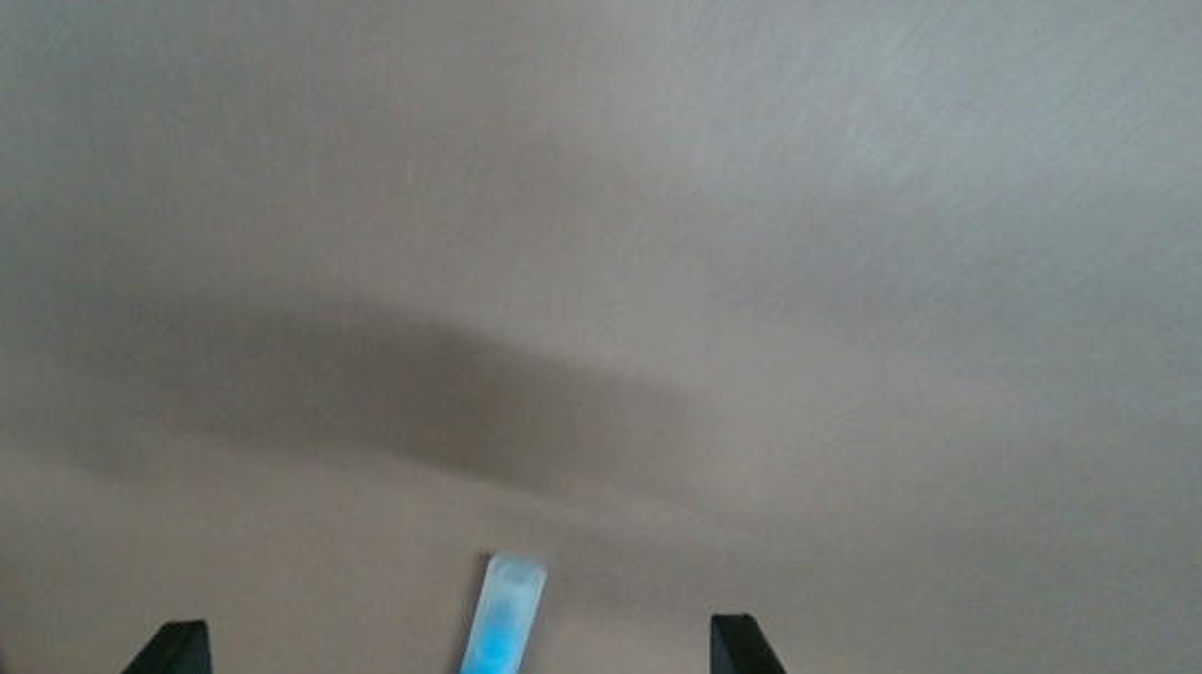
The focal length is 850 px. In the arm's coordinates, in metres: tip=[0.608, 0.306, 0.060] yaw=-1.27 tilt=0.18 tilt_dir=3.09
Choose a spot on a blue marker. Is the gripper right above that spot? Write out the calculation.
Blue marker: at (515, 580)
Going straight down, the gripper lands at: (487, 489)
Offset right in the image ≈ 0.008 m
Offset up in the image ≈ -0.025 m
Image right, in the arm's axes = (cos(yaw), sin(yaw)) = (cos(-1.27), sin(-1.27)) = (0.296, -0.955)
Image up, in the arm's axes = (-sin(yaw), cos(yaw)) = (0.955, 0.296)
Move = offset right × image right + offset up × image up = 0.008 × (0.296, -0.955) + (-0.025) × (0.955, 0.296) = (-0.022, -0.015) m
Goal = tip + move = (0.608, 0.306) + (-0.022, -0.015) = (0.586, 0.291) m
Distance to move = √((-0.022)² + (-0.015)²) = 0.027 m
Lined up (within 0.02 m)? 0.027 ≥ 0.02, so no
